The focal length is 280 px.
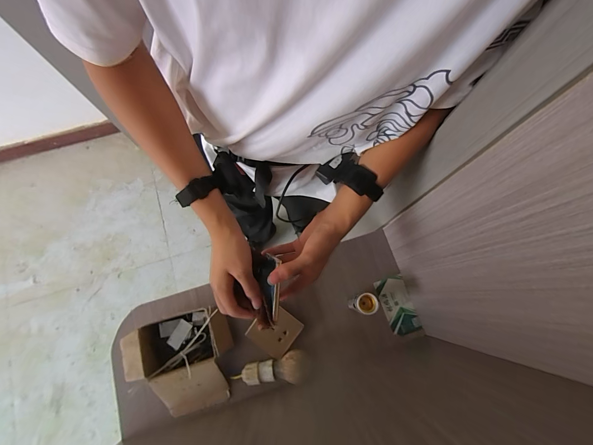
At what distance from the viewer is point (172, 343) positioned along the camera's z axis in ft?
1.822

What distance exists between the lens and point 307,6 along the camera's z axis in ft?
0.729

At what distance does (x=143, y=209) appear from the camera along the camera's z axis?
5.086ft

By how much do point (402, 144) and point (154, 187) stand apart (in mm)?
1530

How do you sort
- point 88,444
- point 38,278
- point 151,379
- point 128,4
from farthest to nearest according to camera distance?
1. point 38,278
2. point 88,444
3. point 151,379
4. point 128,4

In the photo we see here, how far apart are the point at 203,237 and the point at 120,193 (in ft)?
1.925

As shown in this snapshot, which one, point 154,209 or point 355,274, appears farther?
point 154,209

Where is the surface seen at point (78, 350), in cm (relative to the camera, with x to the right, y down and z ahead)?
(-108.4, 63.8, 138.7)

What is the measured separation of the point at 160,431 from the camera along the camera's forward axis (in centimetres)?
55.9

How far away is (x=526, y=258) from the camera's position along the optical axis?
287mm

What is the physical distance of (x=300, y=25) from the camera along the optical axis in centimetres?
23.7

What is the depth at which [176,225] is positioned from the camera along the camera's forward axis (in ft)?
4.977

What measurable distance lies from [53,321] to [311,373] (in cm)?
158.2

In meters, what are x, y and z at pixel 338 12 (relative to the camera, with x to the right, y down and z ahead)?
(0.032, -0.162, 0.215)

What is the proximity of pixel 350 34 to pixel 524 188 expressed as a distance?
213 mm

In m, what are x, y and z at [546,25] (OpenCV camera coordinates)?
(0.194, -0.153, 0.217)

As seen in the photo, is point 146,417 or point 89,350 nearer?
point 146,417

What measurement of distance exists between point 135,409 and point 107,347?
1055 mm

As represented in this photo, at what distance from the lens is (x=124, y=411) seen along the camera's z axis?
55.8cm

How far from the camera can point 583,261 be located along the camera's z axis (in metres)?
0.232

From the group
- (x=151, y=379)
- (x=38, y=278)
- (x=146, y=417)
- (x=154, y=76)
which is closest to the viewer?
(x=154, y=76)

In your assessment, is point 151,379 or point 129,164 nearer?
point 151,379

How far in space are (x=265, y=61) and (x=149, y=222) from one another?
148.8 centimetres
